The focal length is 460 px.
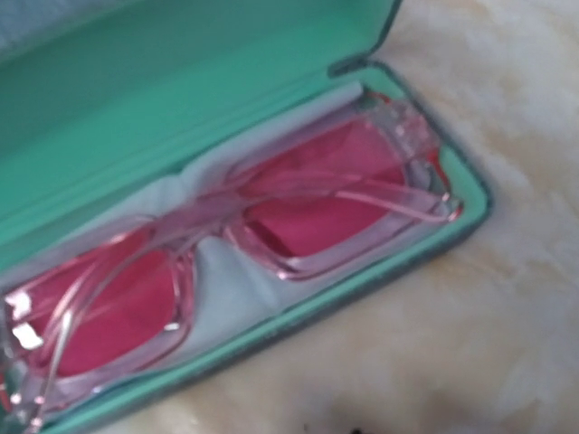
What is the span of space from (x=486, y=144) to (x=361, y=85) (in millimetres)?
49

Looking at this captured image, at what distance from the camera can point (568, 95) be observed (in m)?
0.16

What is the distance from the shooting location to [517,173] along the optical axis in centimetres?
14.8

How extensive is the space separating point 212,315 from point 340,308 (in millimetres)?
37

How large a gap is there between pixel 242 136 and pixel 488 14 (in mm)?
124

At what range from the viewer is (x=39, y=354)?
12.6cm

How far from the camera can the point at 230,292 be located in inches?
5.27

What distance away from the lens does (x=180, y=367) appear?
0.12 meters

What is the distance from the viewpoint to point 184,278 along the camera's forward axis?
13.5 centimetres

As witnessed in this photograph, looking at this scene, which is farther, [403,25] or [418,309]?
[403,25]

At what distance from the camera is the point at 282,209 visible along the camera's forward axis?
140 mm

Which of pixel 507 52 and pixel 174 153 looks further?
pixel 507 52

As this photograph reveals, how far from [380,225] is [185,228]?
0.192ft

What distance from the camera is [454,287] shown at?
0.436ft

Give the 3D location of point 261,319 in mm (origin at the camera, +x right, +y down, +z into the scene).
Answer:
(-7, 29, 131)

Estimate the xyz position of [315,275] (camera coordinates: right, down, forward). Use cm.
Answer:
(0.9, 1.7, 13.4)

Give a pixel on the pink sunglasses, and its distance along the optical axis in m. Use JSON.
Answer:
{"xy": [321, 209], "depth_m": 0.140}
